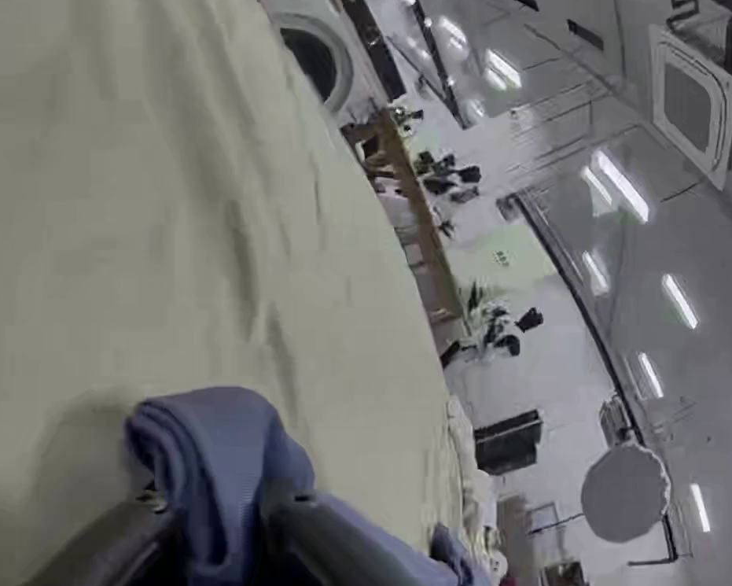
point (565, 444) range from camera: 8.15 m
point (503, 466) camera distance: 7.20 m
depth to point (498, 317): 4.53 m
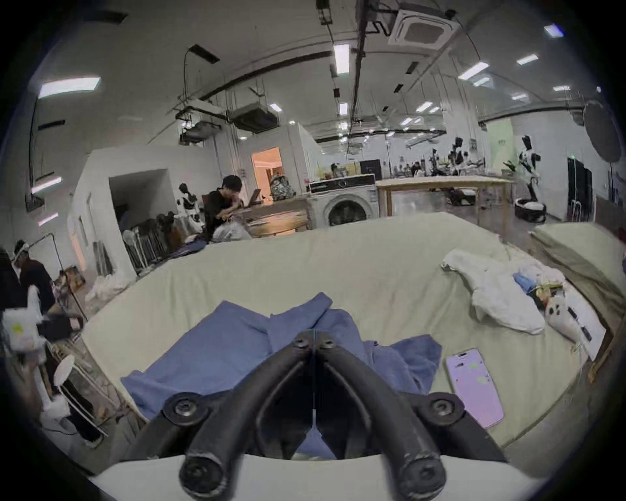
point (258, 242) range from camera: 1.12 m
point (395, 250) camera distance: 0.65 m
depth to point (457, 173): 3.09 m
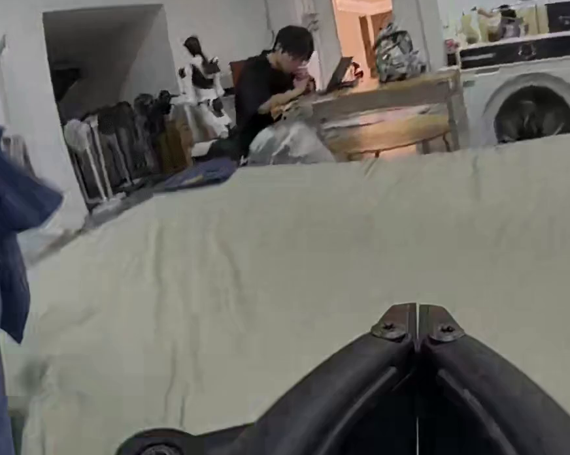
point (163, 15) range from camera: 4.73 m
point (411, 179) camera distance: 0.87 m
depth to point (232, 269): 0.72 m
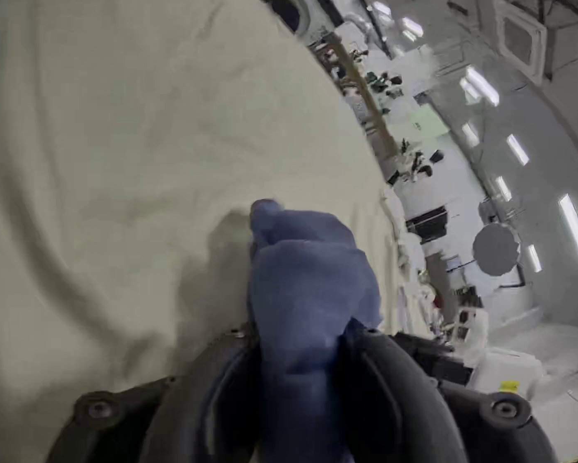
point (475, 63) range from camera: 4.32 m
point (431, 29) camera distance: 4.43 m
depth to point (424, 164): 3.62 m
